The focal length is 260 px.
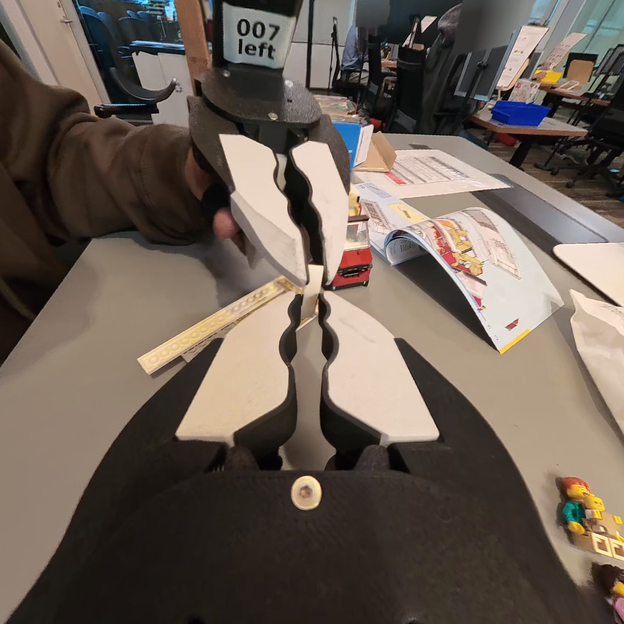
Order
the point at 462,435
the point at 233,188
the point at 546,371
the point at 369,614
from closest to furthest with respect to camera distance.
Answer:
the point at 369,614 < the point at 462,435 < the point at 233,188 < the point at 546,371

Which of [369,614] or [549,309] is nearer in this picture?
[369,614]

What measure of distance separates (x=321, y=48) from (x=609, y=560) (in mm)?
6722

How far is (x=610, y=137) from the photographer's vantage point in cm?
273.2

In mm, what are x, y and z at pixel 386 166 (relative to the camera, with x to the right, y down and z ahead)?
(149, -289, 521)

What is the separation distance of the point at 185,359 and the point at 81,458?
78mm

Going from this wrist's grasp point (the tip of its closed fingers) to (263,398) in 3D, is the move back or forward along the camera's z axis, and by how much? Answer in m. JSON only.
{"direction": "back", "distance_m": 0.072}

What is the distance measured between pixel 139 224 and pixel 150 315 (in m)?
0.111

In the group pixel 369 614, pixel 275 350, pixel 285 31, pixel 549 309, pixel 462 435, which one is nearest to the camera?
pixel 369 614

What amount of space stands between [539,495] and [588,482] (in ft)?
0.125

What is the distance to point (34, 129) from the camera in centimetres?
24.4

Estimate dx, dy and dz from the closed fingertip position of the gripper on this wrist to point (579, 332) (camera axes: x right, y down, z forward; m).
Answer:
(0.246, 0.028, 0.095)

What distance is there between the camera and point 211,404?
0.071 meters

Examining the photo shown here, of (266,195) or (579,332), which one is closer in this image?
(266,195)

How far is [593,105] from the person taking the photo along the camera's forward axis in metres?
3.154

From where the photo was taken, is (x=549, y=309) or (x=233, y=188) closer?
(x=233, y=188)

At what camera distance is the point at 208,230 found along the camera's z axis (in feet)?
1.065

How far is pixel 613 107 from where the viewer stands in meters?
2.632

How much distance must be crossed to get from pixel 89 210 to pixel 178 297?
0.483 ft

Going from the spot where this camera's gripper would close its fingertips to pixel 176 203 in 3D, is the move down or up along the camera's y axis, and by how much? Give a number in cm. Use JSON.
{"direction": "up", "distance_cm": 9.6}

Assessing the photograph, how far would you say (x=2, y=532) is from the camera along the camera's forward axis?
0.432 ft

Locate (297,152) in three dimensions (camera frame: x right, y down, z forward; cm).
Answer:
(-0.8, -9.3, 15.2)

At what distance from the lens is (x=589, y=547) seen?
0.138 metres

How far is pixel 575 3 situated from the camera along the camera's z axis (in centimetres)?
456.3

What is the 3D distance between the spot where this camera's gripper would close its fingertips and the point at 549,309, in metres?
0.277

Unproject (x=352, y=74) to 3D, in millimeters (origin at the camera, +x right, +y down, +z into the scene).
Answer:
(572, -3325, 3672)

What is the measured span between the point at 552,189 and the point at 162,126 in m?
0.661
